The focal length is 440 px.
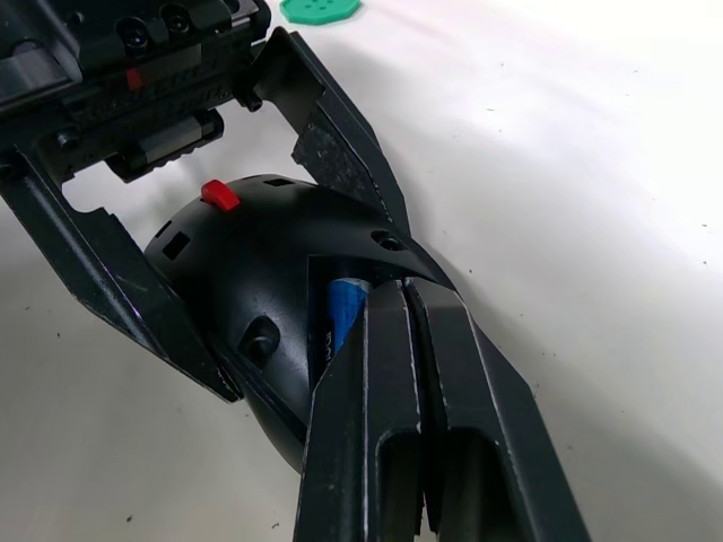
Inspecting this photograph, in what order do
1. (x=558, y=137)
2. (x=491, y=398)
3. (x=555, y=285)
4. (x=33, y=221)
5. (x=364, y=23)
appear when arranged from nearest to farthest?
(x=491, y=398) < (x=33, y=221) < (x=555, y=285) < (x=558, y=137) < (x=364, y=23)

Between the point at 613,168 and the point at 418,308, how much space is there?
0.115 m

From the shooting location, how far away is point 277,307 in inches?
3.88

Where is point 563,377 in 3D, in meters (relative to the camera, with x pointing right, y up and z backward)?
(0.051, -0.028, -0.110)

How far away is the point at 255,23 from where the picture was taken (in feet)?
0.392

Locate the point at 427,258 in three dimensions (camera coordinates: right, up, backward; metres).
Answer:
(0.018, 0.002, -0.116)

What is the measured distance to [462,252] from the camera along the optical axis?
0.138 metres

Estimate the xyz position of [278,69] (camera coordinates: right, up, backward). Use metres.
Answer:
(-0.025, 0.060, -0.134)

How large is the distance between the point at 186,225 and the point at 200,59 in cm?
4.4

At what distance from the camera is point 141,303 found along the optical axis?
0.091 metres

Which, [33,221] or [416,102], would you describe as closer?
[33,221]

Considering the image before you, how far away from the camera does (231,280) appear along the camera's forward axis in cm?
10.5

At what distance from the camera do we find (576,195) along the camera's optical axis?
5.83 inches

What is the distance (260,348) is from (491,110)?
0.138 m

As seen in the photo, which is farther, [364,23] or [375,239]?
[364,23]

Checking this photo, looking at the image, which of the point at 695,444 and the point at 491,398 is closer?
the point at 491,398

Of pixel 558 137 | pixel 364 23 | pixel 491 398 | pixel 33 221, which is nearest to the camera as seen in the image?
pixel 491 398

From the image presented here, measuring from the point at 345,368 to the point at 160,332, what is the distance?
48 mm

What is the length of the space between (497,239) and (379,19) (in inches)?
6.23

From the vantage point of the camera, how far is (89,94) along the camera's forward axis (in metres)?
0.098

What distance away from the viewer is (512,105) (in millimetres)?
180

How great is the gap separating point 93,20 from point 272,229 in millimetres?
58

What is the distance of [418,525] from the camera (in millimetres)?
62
